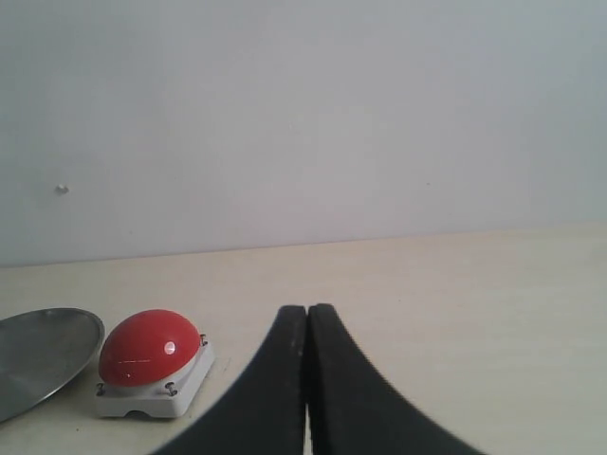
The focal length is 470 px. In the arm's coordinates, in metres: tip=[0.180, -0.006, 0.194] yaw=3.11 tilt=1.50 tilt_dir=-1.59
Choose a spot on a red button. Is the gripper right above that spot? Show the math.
Red button: at (150, 346)
Going straight down, the gripper lands: below the image
Offset right in the image ≈ -0.155 m
Offset up in the image ≈ 0.228 m
Image right, in the arm's axes = (cos(yaw), sin(yaw)) = (cos(3.11), sin(3.11)) = (-1.000, 0.032)
Image up, in the arm's axes = (-sin(yaw), cos(yaw)) = (-0.032, -1.000)
Move = offset right × image right + offset up × image up = -0.155 × (-1.000, 0.032) + 0.228 × (-0.032, -1.000) = (0.148, -0.233) m
Target = tip + move = (0.180, -0.006) + (0.148, -0.233) = (0.328, -0.239) m
Distance to move = √(0.148² + (-0.233)²) = 0.276 m
Lined up (within 0.02 m)? 0.276 ≥ 0.02, so no
